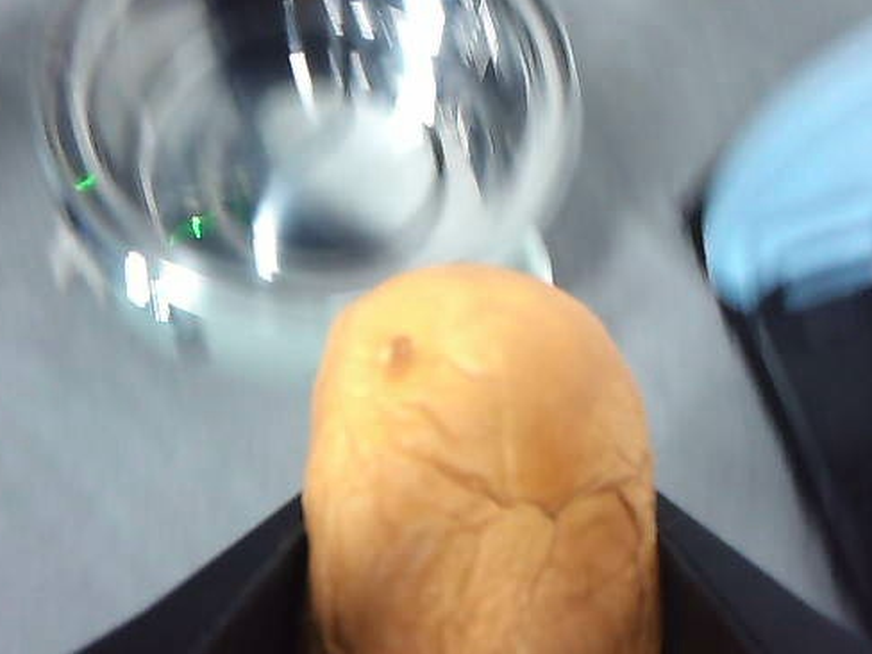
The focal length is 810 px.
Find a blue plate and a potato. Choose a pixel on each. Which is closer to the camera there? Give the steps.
Blue plate: pixel (862, 165), depth ≈ 46.8 cm
Potato: pixel (481, 513), depth ≈ 9.7 cm
Depths: 9.7 < 46.8
Closer: potato
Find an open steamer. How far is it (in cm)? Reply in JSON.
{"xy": [318, 131], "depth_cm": 46.6}
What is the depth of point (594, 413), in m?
0.104
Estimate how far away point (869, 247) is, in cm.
49.9
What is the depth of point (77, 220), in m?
0.348
